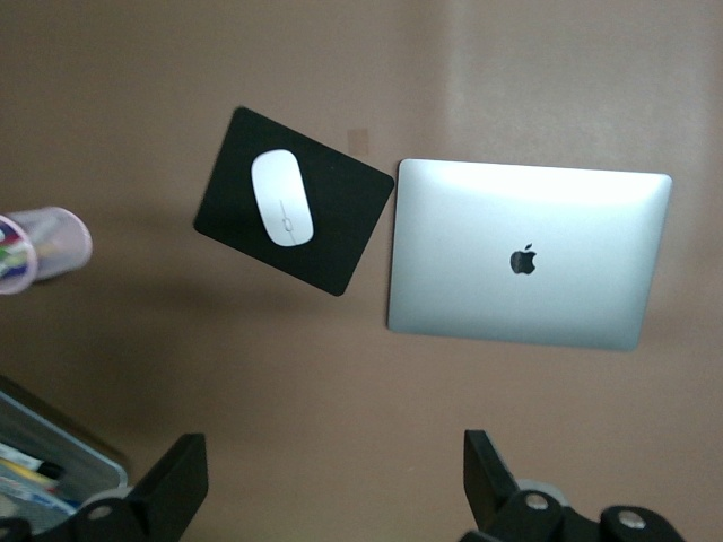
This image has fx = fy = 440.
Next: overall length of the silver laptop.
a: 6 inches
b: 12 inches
b
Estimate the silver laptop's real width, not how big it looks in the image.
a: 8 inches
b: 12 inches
a
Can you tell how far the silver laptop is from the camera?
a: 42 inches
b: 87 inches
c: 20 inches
c
